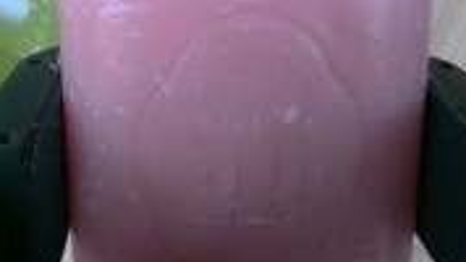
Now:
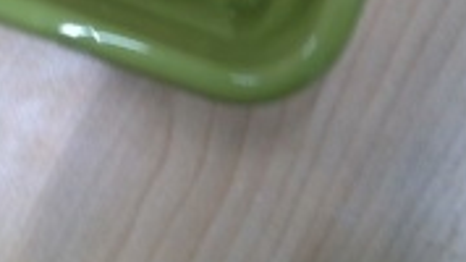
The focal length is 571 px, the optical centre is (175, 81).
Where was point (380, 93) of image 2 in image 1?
hidden
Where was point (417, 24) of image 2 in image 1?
hidden
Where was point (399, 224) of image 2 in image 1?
hidden
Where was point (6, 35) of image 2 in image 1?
out of view
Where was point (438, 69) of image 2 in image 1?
hidden
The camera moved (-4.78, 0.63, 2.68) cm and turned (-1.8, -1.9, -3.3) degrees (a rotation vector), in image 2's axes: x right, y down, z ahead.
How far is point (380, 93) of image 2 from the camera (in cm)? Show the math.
In image 1: hidden, so can't triangulate
Depth ≈ 14.4 cm
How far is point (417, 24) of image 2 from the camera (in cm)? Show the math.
In image 1: hidden, so can't triangulate
Depth ≈ 14.1 cm
